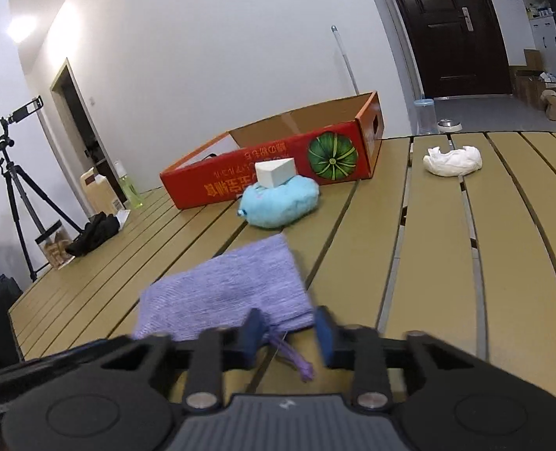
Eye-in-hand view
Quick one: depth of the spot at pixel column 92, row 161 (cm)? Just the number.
323.7
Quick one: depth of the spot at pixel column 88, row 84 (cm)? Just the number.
225.7
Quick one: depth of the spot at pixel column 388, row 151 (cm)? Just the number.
37.7
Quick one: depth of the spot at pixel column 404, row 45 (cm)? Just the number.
267.7
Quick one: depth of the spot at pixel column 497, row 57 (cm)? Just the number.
226.8
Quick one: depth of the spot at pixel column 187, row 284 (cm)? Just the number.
18.5
